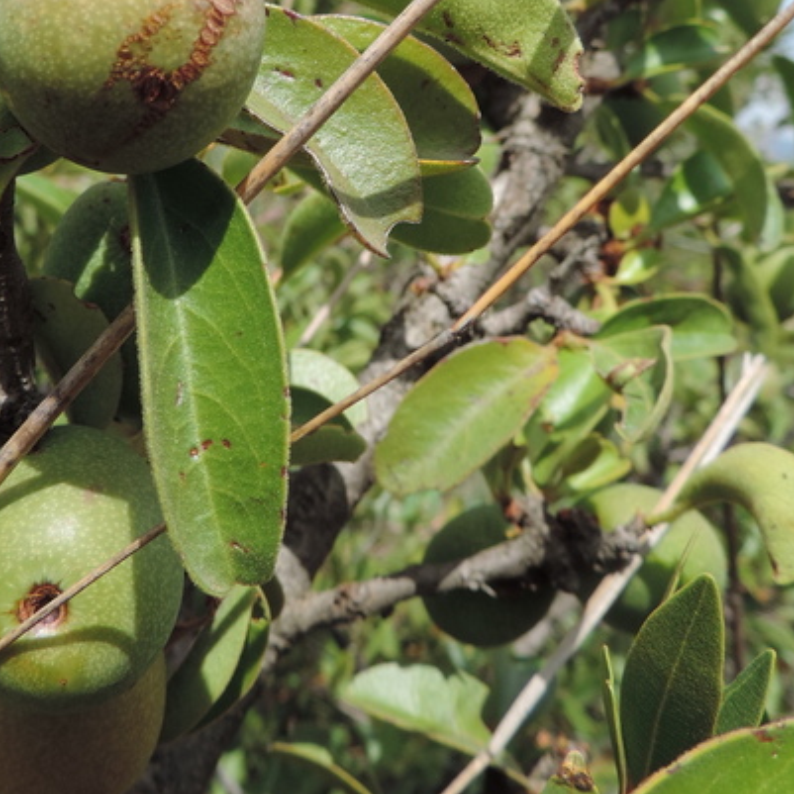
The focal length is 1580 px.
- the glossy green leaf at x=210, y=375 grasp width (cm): 1.4
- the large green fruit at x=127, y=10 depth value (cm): 14.8
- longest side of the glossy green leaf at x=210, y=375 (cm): 4.2
